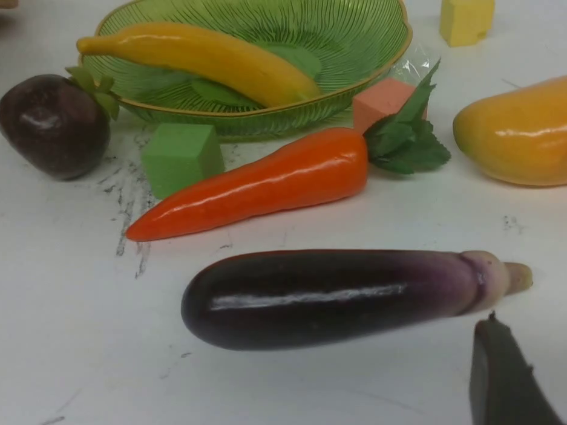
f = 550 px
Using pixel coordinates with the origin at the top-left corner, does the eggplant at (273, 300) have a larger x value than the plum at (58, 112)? yes
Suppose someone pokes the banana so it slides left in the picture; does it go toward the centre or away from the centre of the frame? away from the centre
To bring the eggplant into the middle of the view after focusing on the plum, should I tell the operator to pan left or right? right
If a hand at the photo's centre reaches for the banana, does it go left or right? left
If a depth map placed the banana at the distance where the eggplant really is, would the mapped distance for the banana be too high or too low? too low
